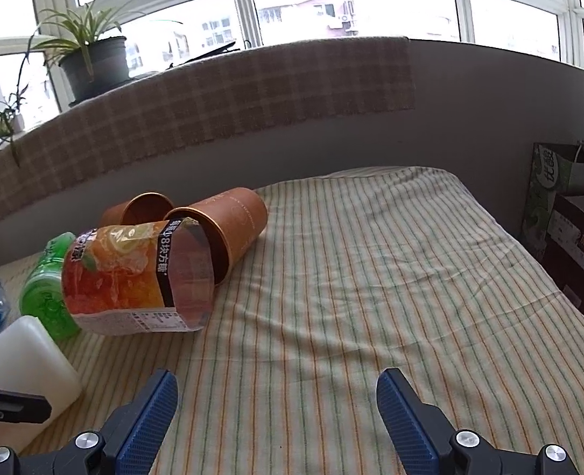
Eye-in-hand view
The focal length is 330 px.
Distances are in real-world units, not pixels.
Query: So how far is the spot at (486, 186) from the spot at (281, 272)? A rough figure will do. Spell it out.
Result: five hundred nineteen millimetres
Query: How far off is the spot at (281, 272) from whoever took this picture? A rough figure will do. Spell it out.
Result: two hundred seventy-one millimetres
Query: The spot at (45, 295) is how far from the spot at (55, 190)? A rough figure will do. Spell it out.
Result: three hundred seventy-two millimetres
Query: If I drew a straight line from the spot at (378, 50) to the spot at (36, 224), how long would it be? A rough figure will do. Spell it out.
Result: six hundred seventy-four millimetres
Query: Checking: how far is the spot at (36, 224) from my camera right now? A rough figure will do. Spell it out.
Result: five hundred five millimetres
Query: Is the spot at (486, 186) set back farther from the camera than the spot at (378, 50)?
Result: yes
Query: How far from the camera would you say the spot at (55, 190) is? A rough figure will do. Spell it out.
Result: four hundred eighty-five millimetres
